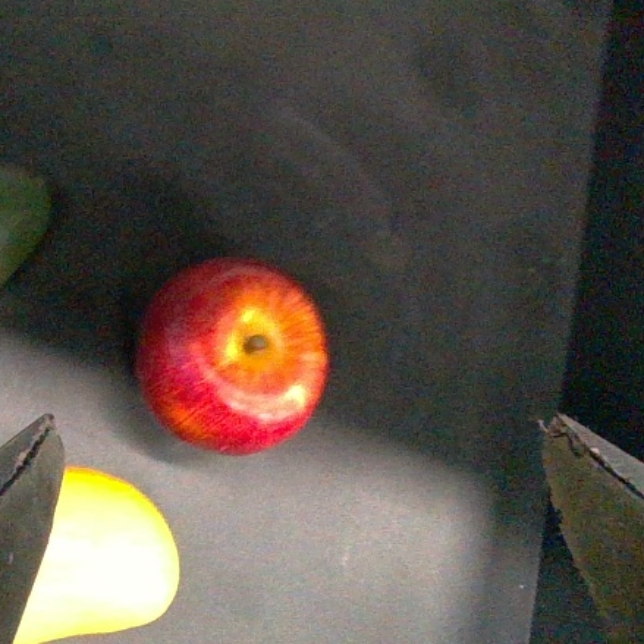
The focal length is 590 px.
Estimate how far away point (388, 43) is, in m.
0.399
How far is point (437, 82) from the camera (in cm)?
41.1
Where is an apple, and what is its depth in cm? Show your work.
Position in the image: (232, 358)
Edge pixels: (139, 340), (328, 371)
Size in the image = √((328 − 139)² + (371 − 340)²) = 192 px
Physical size ≈ 7.7 cm
Depth = focal length × physical size ÷ size in the image = 590 × 7.7 ÷ 192 = 23.7 cm
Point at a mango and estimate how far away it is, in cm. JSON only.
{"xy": [99, 558], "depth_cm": 20.0}
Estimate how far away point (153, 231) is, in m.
0.293
